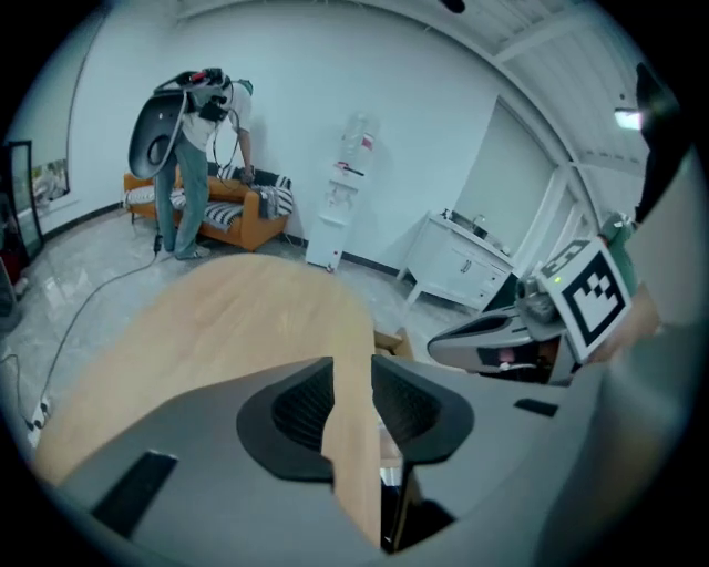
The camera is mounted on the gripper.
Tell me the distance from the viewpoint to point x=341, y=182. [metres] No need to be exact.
1.15 metres

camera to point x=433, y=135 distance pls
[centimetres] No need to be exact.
119 centimetres

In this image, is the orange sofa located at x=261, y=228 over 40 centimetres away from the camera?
yes

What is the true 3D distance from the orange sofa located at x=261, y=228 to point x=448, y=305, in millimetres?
2027 millimetres

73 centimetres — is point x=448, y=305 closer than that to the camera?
no

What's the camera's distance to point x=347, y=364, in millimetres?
303 millimetres

